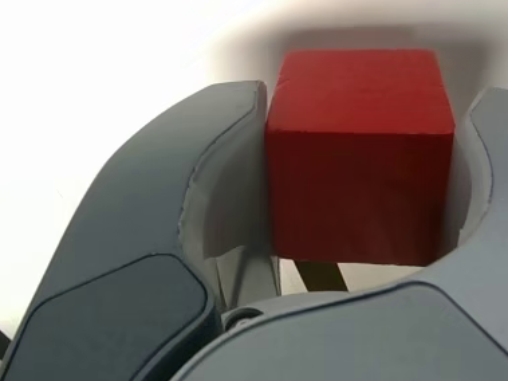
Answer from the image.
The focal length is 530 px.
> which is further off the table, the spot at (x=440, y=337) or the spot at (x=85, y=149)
It's the spot at (x=440, y=337).
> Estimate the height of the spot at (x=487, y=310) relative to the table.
It's 5 inches up.
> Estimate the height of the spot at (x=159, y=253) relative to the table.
It's 4 inches up.
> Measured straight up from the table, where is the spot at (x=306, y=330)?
It's 5 inches up.
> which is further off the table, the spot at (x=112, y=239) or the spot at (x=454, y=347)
It's the spot at (x=454, y=347).
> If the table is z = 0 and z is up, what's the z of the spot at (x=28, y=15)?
It's 0 inches up.
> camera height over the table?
The camera is at 6 inches.
